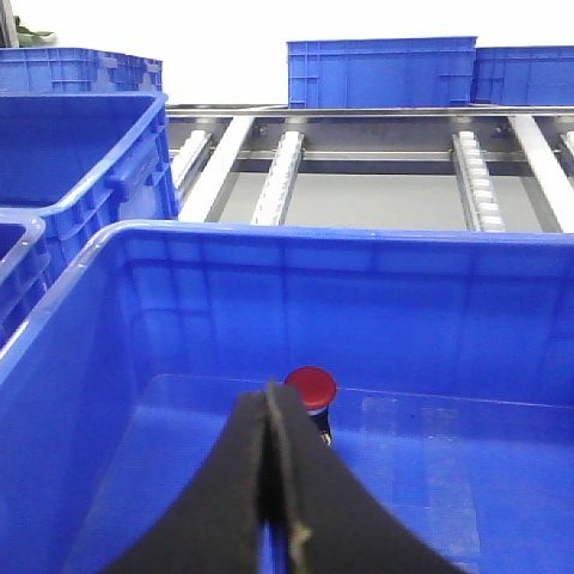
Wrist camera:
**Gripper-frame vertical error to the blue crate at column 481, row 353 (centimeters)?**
15.0 cm down

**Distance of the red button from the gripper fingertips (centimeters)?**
31.0 cm

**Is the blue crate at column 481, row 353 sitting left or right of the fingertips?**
Right

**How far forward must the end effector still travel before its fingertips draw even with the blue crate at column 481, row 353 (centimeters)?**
31.1 cm

